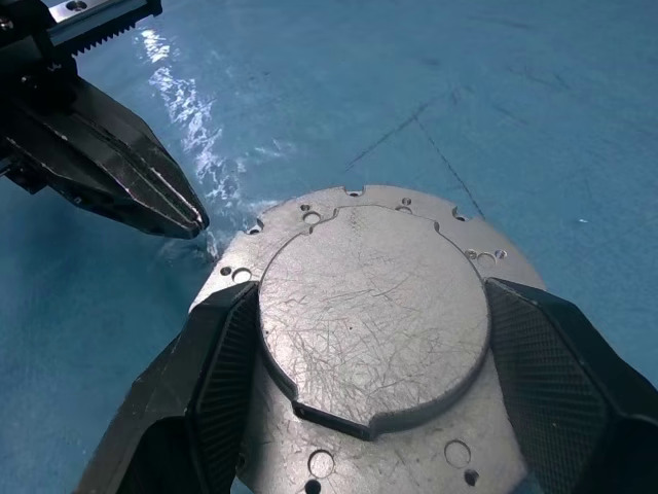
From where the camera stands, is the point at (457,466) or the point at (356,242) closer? The point at (457,466).
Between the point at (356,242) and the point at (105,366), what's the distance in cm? ~11cm.
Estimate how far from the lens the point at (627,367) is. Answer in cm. ~6cm.
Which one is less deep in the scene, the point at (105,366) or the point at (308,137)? The point at (105,366).
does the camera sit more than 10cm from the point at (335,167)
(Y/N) Y.
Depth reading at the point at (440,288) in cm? ~10cm.
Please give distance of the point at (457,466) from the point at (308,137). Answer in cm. ~17cm.
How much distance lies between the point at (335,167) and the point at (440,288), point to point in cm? ~11cm.
